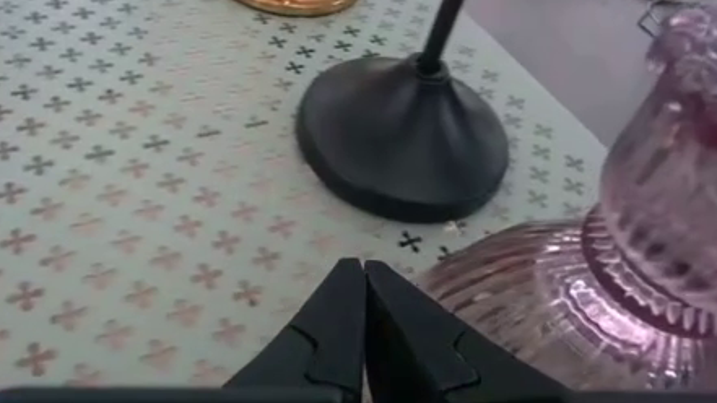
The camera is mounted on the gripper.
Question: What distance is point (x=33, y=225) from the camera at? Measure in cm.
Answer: It's 12.3 centimetres away.

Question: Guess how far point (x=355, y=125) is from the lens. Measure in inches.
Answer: Its depth is about 6.1 inches.

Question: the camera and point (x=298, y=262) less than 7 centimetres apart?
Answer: No.

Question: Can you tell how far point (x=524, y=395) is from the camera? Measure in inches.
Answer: I'd estimate 2.4 inches.

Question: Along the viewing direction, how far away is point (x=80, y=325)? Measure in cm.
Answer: It's about 11.0 centimetres away.

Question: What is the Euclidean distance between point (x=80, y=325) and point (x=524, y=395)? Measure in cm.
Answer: About 9.4 centimetres, straight-line.

